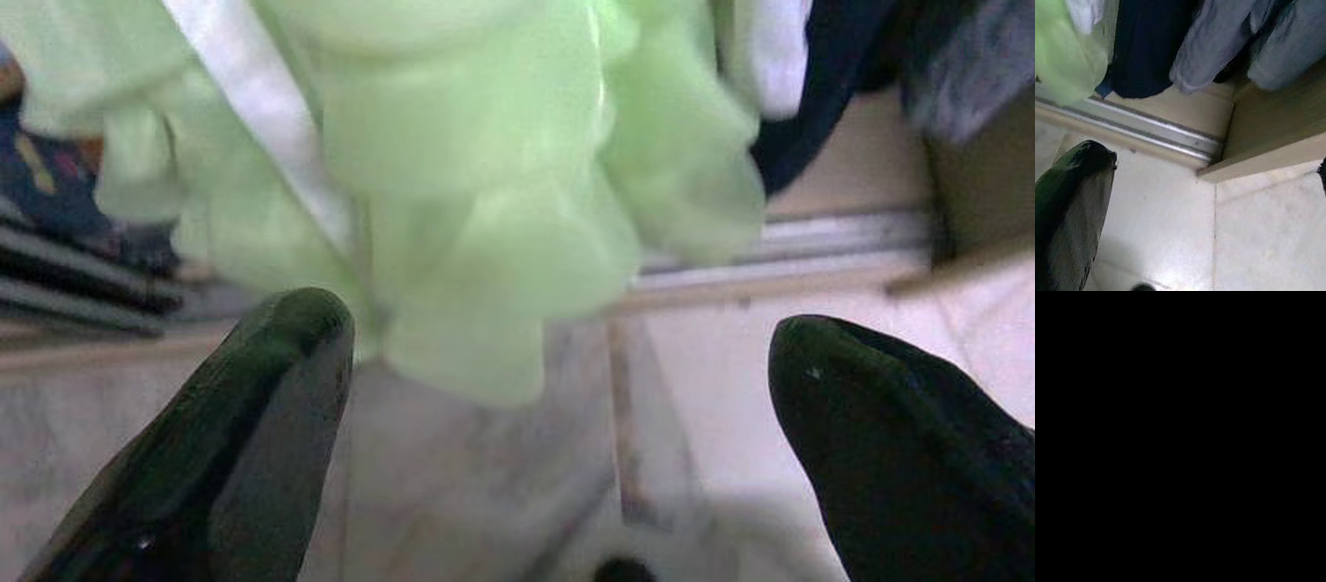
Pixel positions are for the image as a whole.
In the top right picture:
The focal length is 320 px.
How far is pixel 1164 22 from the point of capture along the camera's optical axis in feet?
1.043

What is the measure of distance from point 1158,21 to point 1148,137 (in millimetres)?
320

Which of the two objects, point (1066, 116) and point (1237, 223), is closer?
point (1066, 116)

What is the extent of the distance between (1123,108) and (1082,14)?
303mm

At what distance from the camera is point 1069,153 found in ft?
0.283

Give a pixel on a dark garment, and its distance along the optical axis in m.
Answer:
(1154, 22), 0.320 m

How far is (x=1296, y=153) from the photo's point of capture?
12.54 inches

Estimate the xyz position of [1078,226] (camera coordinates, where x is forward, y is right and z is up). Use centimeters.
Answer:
(7.2, -2.4, -1.9)

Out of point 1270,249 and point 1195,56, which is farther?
point 1270,249

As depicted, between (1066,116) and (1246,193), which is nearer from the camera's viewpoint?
(1066,116)

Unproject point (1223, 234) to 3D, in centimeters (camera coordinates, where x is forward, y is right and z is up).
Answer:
(70.2, 9.6, -20.2)

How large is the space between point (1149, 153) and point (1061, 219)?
61.1cm

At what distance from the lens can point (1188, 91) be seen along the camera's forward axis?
0.376 meters

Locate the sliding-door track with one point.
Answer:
(1122, 120)

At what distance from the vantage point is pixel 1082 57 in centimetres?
36.4

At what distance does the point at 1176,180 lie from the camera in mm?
696

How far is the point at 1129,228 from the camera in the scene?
0.662m

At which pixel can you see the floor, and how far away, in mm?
(1254,257), 711 mm

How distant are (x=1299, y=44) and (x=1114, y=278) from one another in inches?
22.53

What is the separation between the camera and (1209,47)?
304 mm
